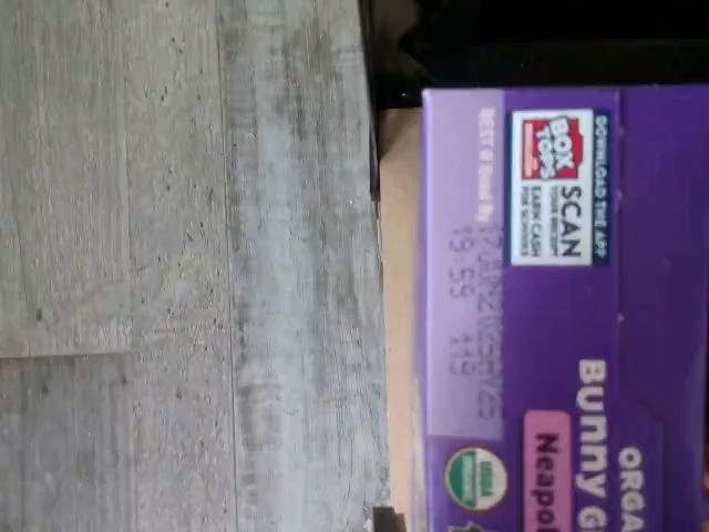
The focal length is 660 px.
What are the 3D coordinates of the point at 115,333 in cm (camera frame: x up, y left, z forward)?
(-3.2, 14.3, 38.6)

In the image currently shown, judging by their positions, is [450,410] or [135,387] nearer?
[450,410]

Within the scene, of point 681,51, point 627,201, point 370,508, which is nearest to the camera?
point 627,201

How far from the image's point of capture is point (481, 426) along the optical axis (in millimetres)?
107

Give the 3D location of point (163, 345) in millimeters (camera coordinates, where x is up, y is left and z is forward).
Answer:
(-39, 115, 385)

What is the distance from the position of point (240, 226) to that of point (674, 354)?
12.17 inches

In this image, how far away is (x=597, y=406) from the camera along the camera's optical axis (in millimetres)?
105

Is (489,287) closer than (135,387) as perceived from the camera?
Yes

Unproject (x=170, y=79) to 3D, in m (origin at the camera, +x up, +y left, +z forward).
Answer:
(0.116, 0.113, 0.391)

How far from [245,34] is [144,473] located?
0.26 meters

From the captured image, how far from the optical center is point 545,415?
0.10 m

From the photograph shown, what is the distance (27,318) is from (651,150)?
37.2 cm

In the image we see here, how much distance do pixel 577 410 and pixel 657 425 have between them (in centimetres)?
1.2

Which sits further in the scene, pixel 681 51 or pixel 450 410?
pixel 681 51

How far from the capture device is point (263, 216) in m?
0.39

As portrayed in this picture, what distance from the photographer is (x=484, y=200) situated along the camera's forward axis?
107mm

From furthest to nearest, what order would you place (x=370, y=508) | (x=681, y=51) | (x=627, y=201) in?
(x=370, y=508) > (x=681, y=51) > (x=627, y=201)

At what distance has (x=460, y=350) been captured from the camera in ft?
0.35

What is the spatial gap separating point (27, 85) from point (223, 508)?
27.0 cm

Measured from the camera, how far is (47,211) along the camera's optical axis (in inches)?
15.35

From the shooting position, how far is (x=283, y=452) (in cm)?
38.1

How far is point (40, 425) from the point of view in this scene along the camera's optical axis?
0.39 m

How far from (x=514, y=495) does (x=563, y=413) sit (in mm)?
15
